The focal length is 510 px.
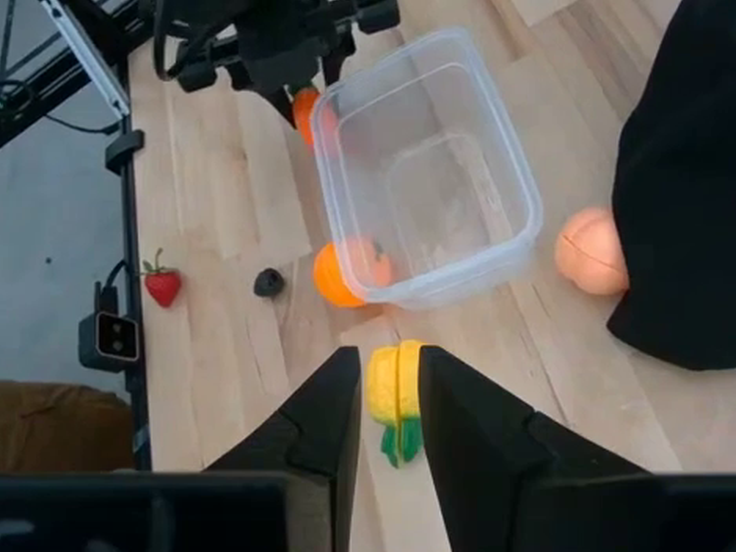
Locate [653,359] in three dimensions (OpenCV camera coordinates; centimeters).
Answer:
(16.8, 5.0, 30.3)

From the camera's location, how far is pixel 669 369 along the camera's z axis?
29.8 cm

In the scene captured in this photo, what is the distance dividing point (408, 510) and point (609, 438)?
133 millimetres

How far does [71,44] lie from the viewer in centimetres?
60.5

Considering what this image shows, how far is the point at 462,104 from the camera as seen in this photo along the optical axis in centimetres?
39.2

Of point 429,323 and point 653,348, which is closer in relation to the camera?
point 653,348

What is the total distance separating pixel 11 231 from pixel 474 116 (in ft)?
8.47

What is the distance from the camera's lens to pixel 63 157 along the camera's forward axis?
7.641 ft

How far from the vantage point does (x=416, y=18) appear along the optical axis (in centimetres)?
47.7

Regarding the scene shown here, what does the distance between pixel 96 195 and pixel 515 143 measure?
2.22 m

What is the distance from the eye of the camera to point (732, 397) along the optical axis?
282mm

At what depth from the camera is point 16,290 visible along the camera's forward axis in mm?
2109

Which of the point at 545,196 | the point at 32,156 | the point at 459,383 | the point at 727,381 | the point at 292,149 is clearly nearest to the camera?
the point at 459,383

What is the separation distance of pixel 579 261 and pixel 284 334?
233mm

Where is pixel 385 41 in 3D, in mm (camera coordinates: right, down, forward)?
(16, -223, 484)

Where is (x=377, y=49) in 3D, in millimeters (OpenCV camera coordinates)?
(9, -217, 485)

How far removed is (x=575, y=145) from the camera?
1.211ft

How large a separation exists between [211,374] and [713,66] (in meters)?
0.41

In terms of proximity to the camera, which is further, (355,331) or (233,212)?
(233,212)

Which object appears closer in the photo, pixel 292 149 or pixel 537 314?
pixel 537 314

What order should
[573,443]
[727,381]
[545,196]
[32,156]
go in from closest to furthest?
[573,443] → [727,381] → [545,196] → [32,156]

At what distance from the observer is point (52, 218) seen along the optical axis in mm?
2188

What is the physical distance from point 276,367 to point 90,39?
517 millimetres
